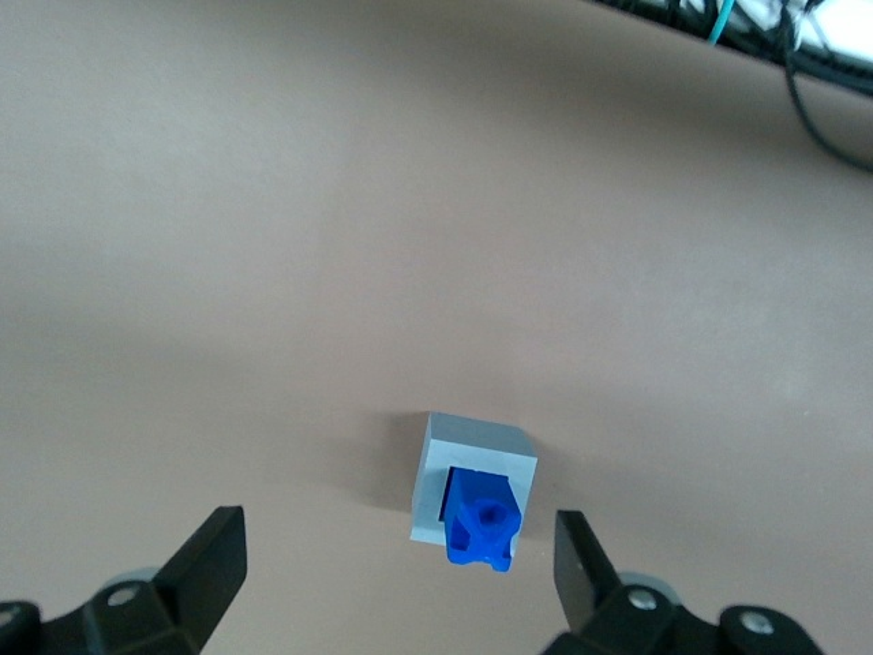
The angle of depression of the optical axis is 82°.
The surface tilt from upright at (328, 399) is 90°.
